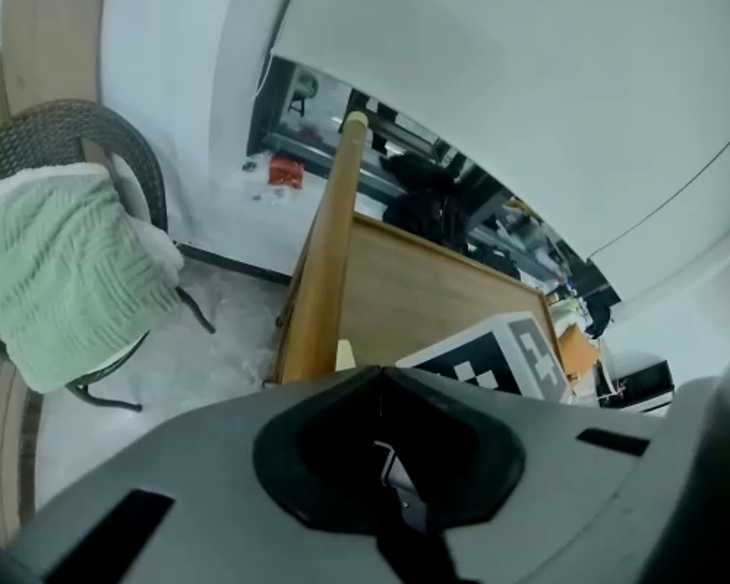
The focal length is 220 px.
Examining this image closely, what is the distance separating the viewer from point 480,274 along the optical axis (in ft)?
1.452

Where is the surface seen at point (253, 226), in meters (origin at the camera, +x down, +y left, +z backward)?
(-0.190, 0.335, -0.606)

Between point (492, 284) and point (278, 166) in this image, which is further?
point (278, 166)

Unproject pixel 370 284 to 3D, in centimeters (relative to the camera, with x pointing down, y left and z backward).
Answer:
(-1.0, -0.8, -31.2)

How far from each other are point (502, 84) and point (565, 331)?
1.324m

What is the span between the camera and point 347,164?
0.171 m

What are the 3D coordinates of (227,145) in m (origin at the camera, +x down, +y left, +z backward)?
(-0.375, 0.372, -0.459)

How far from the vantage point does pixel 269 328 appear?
835mm

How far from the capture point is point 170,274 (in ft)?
1.135

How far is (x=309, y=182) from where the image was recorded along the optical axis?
711 millimetres

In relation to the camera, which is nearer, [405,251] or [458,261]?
[405,251]

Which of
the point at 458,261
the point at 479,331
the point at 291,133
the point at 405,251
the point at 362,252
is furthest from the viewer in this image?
the point at 291,133

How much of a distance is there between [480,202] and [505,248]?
19.79 inches

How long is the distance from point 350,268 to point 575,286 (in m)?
2.325

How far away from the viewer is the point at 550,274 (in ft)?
4.551

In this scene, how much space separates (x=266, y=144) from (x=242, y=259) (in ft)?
1.413

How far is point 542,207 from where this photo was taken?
0.684 metres

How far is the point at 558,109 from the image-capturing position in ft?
1.201

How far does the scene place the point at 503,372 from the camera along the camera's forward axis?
9.1 centimetres

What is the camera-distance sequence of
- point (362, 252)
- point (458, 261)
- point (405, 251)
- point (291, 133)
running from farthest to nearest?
point (291, 133), point (458, 261), point (405, 251), point (362, 252)

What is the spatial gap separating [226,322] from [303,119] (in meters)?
0.987

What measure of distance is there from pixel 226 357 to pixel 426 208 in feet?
2.963

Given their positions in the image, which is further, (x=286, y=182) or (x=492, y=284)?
(x=286, y=182)
